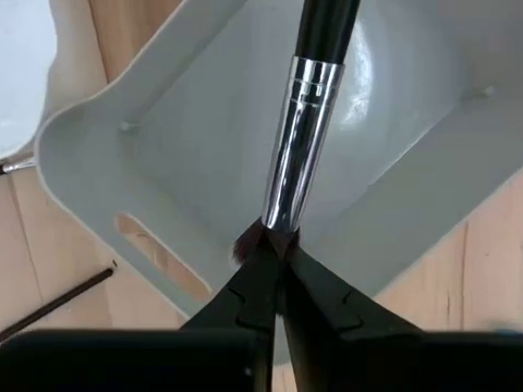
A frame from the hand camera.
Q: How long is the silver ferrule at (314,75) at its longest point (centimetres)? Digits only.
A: 4.6
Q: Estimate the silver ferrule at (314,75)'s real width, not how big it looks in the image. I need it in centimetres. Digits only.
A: 1.2
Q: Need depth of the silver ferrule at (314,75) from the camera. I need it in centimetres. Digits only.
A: 8.4
